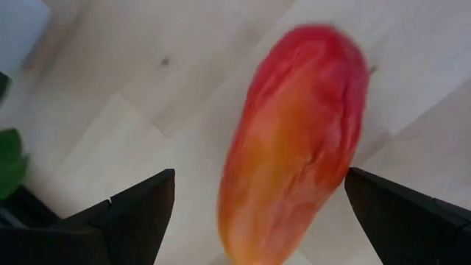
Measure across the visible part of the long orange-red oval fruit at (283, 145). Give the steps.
Actual size ≈ 4.8 cm
Edges: (236, 130), (347, 166)
Size in the image = √((347 − 236)² + (166 − 130)²) = 117 px
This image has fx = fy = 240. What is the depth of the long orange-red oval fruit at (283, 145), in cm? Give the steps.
Depth = focal length × actual size / size in the image = 240 × 4.8 / 117 = 9.8 cm
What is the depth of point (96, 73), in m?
0.151
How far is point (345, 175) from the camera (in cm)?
10.2
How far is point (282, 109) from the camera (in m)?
0.090
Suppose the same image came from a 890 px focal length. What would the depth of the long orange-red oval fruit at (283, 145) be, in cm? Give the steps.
Depth = focal length × actual size / size in the image = 890 × 4.8 / 117 = 36.5 cm
